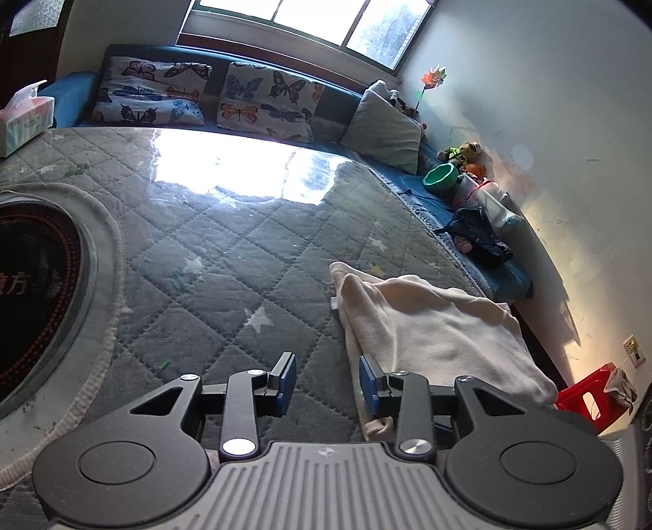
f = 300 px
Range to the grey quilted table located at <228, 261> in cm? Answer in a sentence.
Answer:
Looking through the camera, the grey quilted table located at <228, 261> is about 25.7 cm away.
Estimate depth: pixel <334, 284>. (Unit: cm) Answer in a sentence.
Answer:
Pixel <334, 284> sits 27.9 cm from the camera.
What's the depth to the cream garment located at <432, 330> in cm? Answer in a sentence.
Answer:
From the lens, the cream garment located at <432, 330> is about 26.9 cm away.
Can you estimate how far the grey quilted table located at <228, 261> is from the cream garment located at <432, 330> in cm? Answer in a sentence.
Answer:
The cream garment located at <432, 330> and the grey quilted table located at <228, 261> are 19.6 cm apart.
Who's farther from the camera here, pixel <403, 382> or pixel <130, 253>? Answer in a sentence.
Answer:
Measured from the camera, the farther of pixel <403, 382> and pixel <130, 253> is pixel <130, 253>.
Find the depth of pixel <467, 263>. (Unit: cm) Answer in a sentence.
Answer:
Measured from the camera, pixel <467, 263> is 134.8 cm away.
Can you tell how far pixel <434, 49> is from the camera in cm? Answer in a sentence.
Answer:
The depth of pixel <434, 49> is 213.8 cm.
